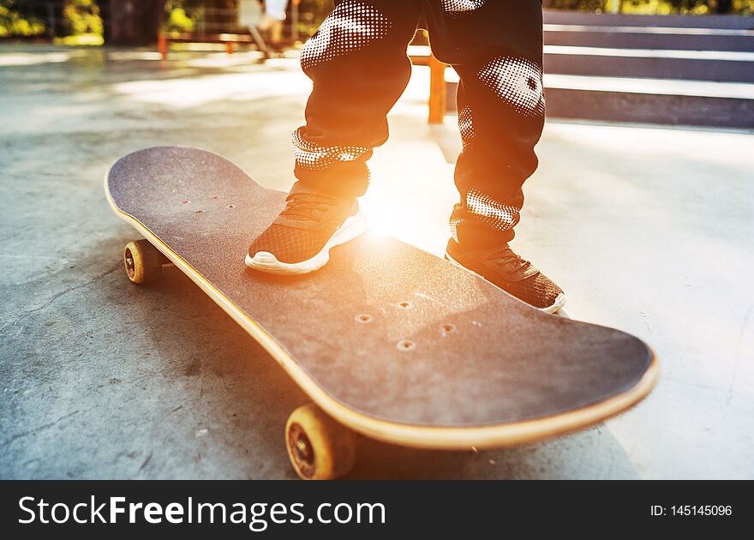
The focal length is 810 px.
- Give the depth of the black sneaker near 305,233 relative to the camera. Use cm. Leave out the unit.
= 78.2
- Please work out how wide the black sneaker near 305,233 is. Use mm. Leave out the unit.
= 75
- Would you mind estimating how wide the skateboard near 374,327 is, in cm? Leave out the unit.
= 20.9
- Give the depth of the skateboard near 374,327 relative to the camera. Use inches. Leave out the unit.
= 26.7
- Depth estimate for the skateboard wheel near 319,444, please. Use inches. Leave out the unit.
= 23.9
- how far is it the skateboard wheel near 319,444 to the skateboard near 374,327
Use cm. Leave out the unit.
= 11.8
